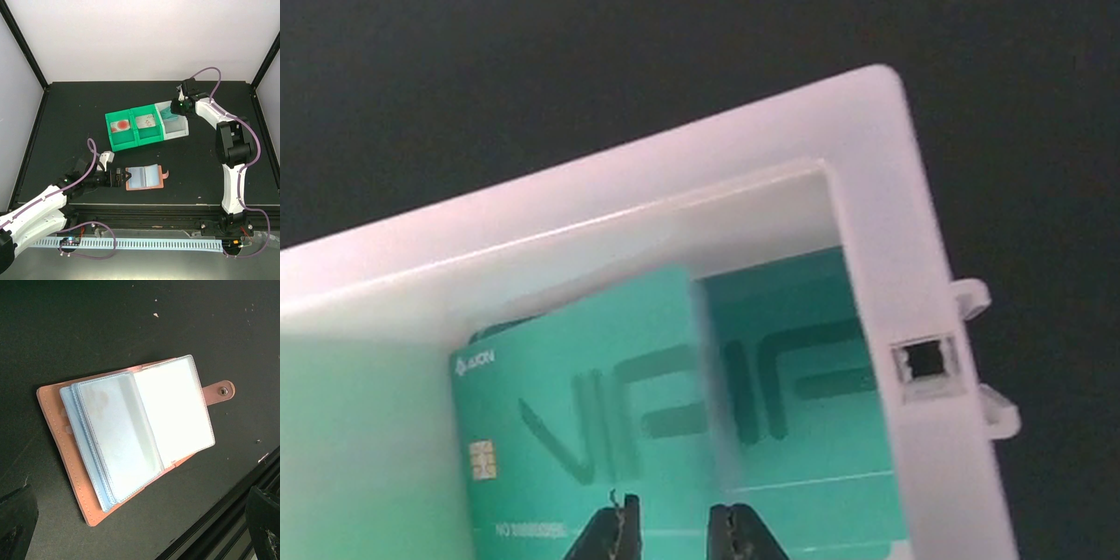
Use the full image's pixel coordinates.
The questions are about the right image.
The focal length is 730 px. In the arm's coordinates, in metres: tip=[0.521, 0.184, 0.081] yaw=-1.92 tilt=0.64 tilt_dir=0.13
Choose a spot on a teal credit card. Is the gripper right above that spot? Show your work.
Teal credit card: pixel (605, 417)
Spot straight below the gripper: (752, 486)
Offset right in the picture: about -0.024 m
Offset up in the picture: about 0.015 m
Picture right, in the arm's axes = (cos(yaw), sin(yaw)) = (cos(-1.92), sin(-1.92)) = (-0.342, -0.940)
Picture up, in the arm's axes = (-sin(yaw), cos(yaw)) = (0.940, -0.342)
Move = offset right * picture right + offset up * picture up = -0.024 * (-0.342, -0.940) + 0.015 * (0.940, -0.342) = (0.022, 0.017) m
Target = tip + move = (0.521, 0.184) + (0.022, 0.017) = (0.543, 0.201) m
Distance to move = sqrt(0.022^2 + 0.017^2) = 0.028 m
Lined up (within 0.02 m)? 0.028 >= 0.02, so no
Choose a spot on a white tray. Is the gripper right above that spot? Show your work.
White tray: pixel (530, 212)
Spot straight below the gripper: (752, 486)
Offset right in the picture: about -0.017 m
Offset up in the picture: about 0.044 m
Picture right, in the arm's axes = (cos(yaw), sin(yaw)) = (cos(-1.92), sin(-1.92)) = (-0.342, -0.940)
Picture up, in the arm's axes = (-sin(yaw), cos(yaw)) = (0.940, -0.342)
Move = offset right * picture right + offset up * picture up = -0.017 * (-0.342, -0.940) + 0.044 * (0.940, -0.342) = (0.047, 0.001) m
Target = tip + move = (0.521, 0.184) + (0.047, 0.001) = (0.568, 0.185) m
Distance to move = sqrt(0.047^2 + 0.001^2) = 0.047 m
Lined up (within 0.02 m)? 0.047 >= 0.02, so no
